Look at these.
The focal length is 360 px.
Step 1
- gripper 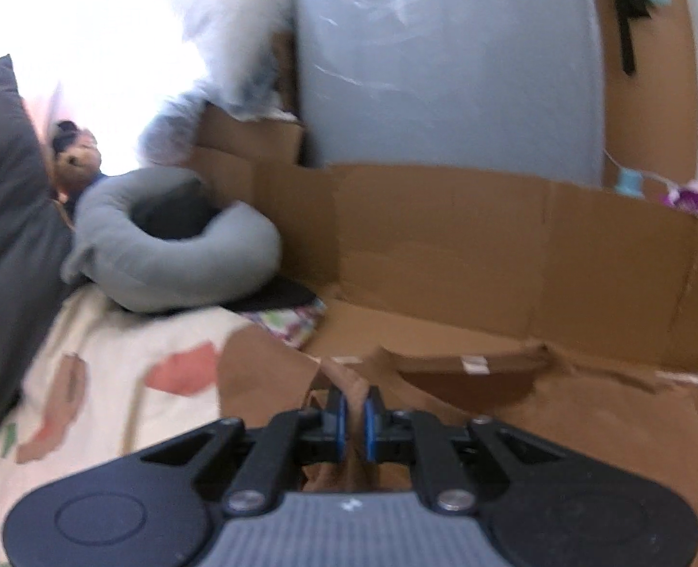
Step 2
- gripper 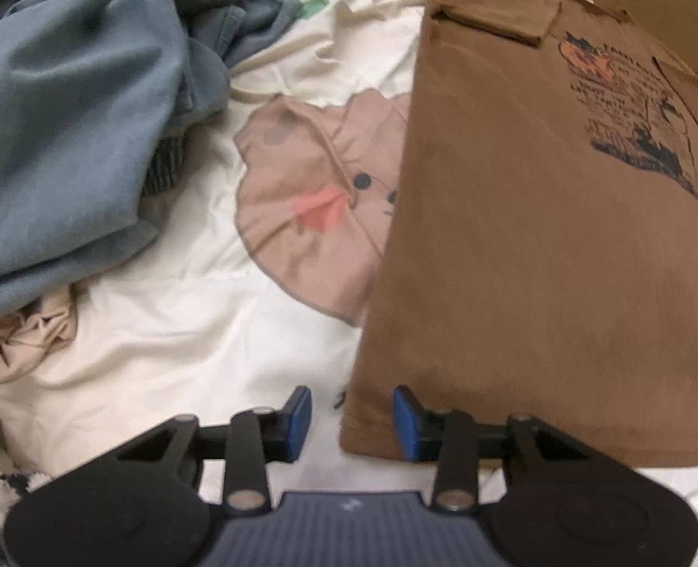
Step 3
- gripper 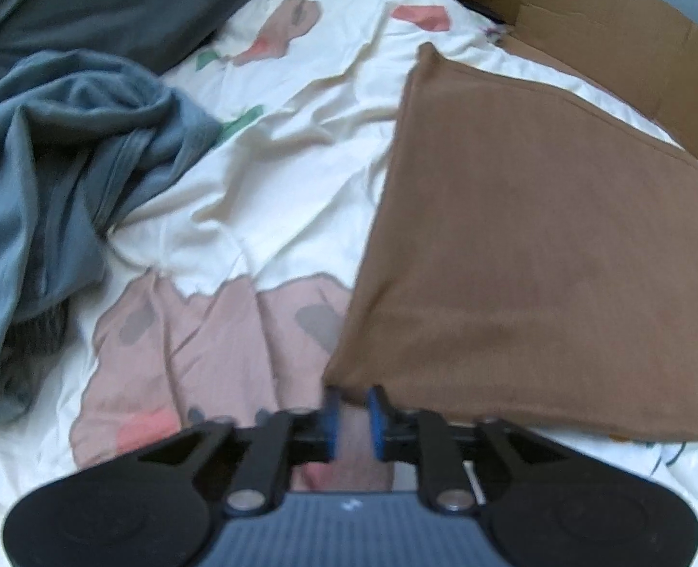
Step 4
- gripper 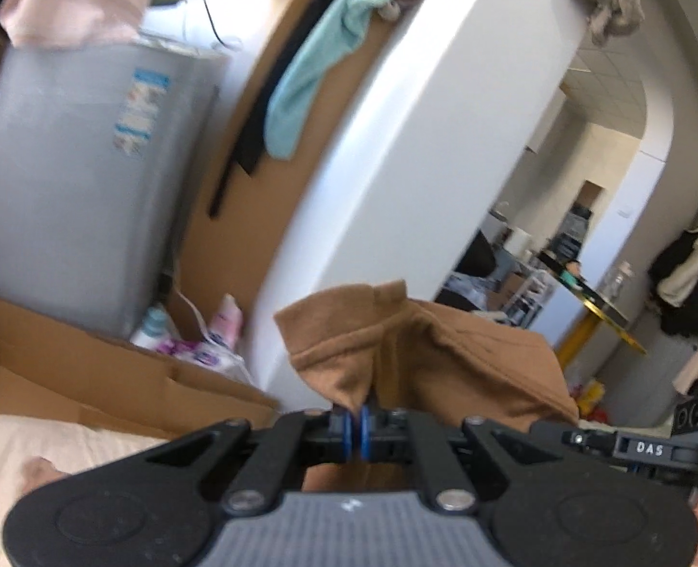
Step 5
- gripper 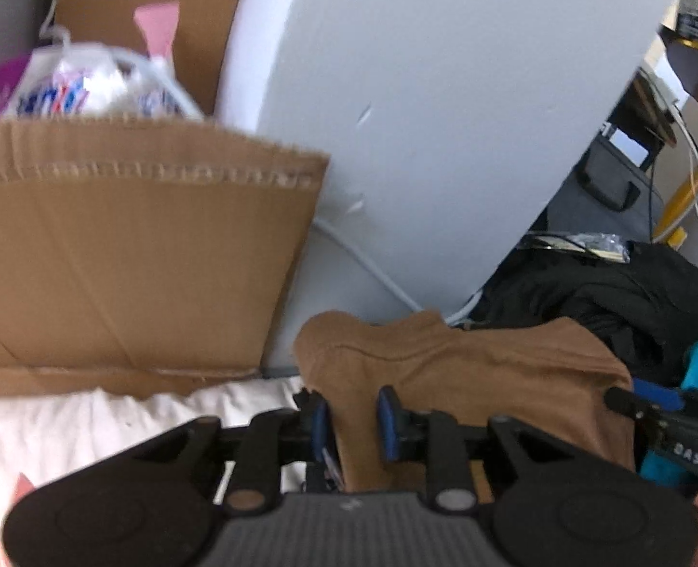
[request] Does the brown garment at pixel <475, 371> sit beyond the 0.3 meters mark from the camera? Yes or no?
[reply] no
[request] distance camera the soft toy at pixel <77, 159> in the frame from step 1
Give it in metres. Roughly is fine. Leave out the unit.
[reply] 0.40
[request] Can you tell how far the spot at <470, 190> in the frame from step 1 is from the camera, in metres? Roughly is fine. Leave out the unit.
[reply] 0.41
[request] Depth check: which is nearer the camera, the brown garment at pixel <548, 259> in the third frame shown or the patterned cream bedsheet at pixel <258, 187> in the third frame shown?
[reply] brown garment
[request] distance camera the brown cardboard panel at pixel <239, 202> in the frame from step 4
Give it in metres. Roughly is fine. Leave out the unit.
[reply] 0.81
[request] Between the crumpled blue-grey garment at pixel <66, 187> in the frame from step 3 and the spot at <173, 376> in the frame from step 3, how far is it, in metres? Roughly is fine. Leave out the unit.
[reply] 0.14
